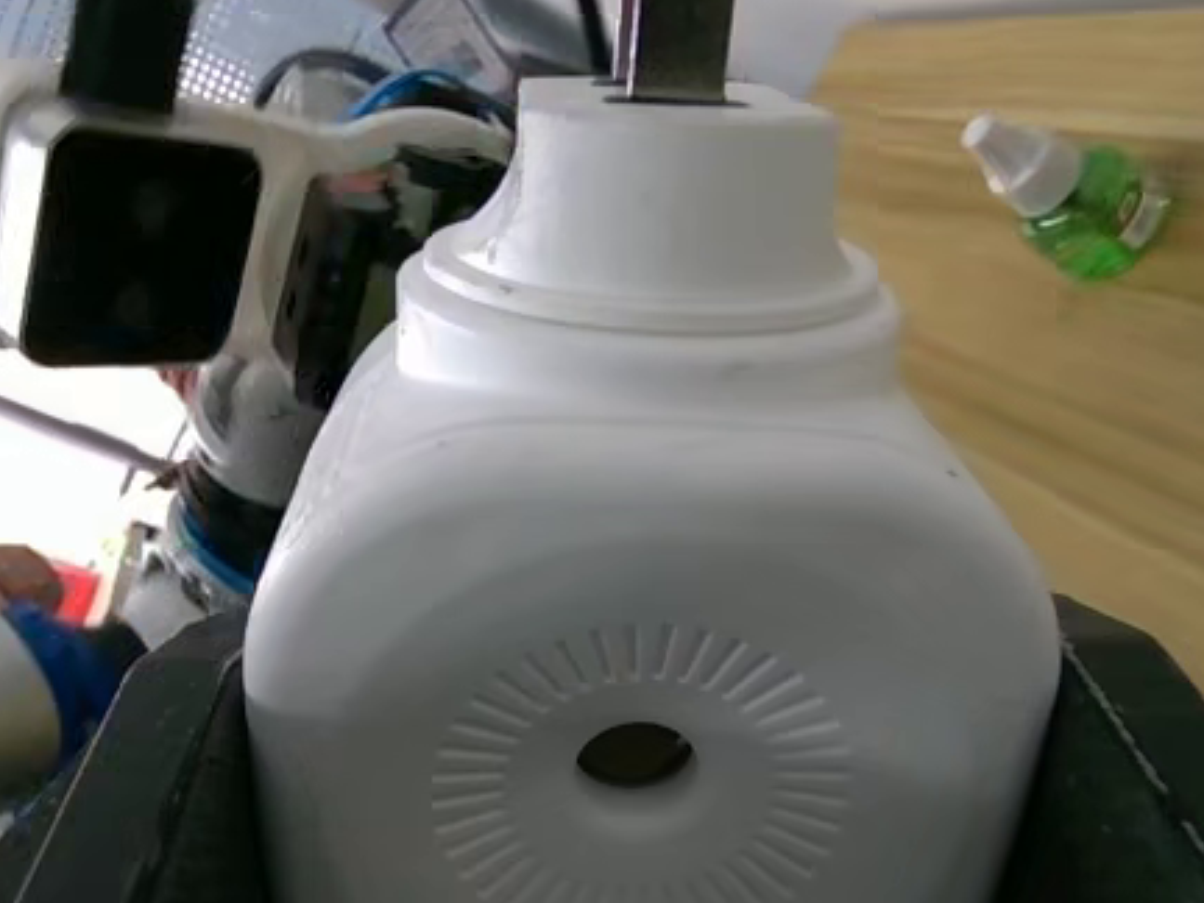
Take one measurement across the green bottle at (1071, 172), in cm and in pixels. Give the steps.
Actual span ≈ 3.8 cm
Edge pixels: (1024, 219), (1099, 145)
Span in the image = √((1099 − 1024)² + (219 − 145)²) = 105 px
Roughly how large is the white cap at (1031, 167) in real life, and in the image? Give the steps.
Actual span ≈ 4.5 cm
Edge pixels: (967, 125), (1069, 193)
Span in the image = √((1069 − 967)² + (193 − 125)²) = 123 px
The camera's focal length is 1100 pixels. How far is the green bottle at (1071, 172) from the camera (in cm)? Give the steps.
Depth = focal length × actual span ÷ span in the image = 1100 × 3.8 ÷ 105 = 39.8 cm
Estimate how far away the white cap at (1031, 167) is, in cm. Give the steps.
Depth = focal length × actual span ÷ span in the image = 1100 × 4.5 ÷ 123 = 40.2 cm
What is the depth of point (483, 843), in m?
0.080
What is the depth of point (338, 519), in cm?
7.0
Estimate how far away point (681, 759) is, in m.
0.079
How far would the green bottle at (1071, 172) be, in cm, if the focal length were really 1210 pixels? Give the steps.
Depth = focal length × actual span ÷ span in the image = 1210 × 3.8 ÷ 105 = 43.8 cm
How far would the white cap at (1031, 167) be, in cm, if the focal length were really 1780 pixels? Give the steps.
Depth = focal length × actual span ÷ span in the image = 1780 × 4.5 ÷ 123 = 65.1 cm
